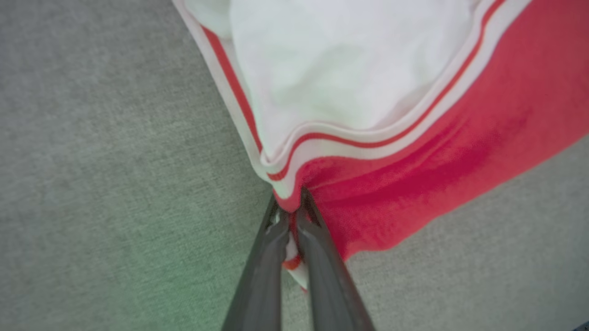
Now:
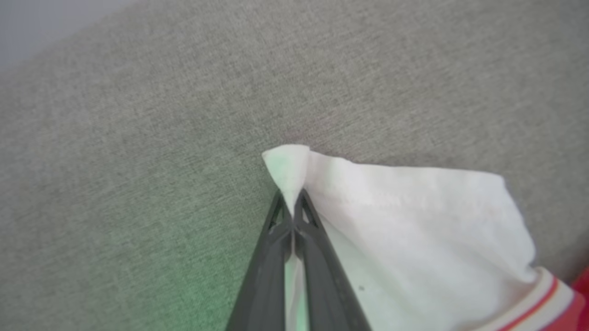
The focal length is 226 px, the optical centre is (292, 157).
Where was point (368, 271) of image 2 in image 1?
out of view
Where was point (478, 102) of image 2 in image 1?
out of view
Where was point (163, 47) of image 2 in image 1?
out of view
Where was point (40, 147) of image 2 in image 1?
out of view
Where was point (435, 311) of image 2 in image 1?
out of view
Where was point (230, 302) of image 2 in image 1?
out of view
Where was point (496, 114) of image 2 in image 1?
out of view
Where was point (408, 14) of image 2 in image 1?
out of view
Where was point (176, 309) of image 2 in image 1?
out of view
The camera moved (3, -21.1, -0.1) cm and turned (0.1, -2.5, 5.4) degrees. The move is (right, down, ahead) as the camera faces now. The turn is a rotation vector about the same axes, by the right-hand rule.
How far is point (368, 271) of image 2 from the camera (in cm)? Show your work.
Match in image 1: out of view, so can't triangulate
Estimated depth ≈ 9.5 cm
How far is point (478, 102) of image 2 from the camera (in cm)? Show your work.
Match in image 1: out of view, so can't triangulate
Estimated depth ≈ 10.5 cm
